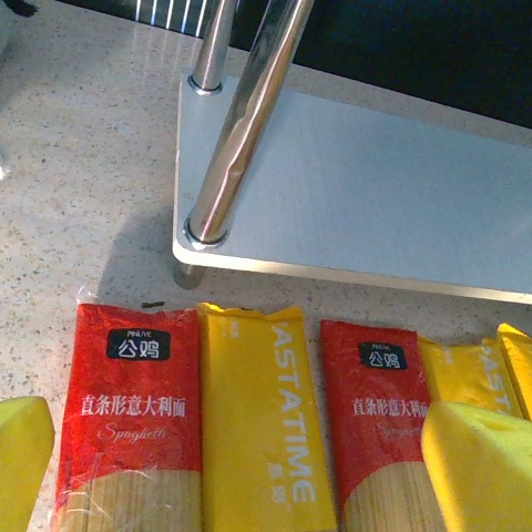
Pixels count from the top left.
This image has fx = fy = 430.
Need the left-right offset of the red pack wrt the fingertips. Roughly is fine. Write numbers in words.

fifty-eight millimetres left

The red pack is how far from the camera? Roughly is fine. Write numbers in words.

two hundred fifty-two millimetres

